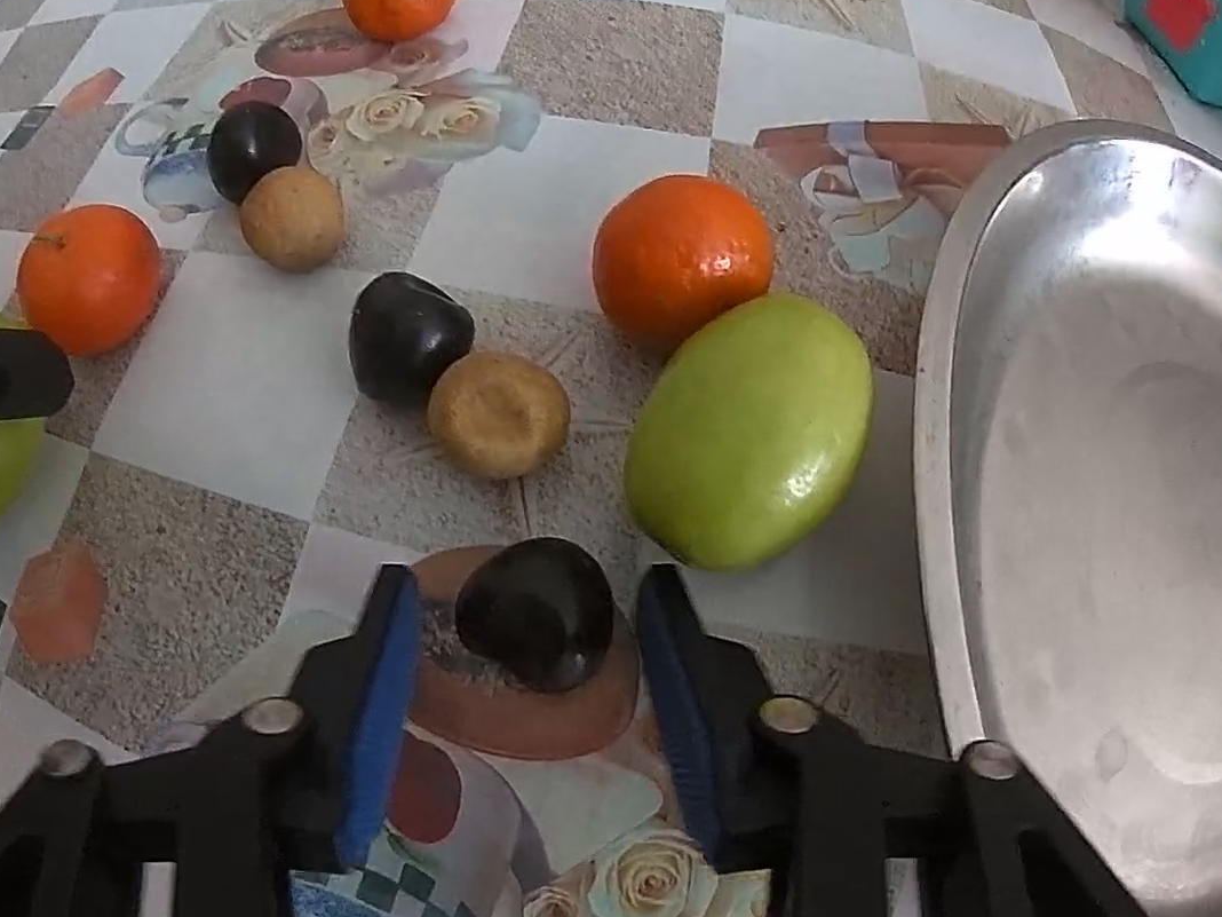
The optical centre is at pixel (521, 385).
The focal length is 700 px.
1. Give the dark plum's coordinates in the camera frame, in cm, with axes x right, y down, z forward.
(0.3, 3.3, 10.9)
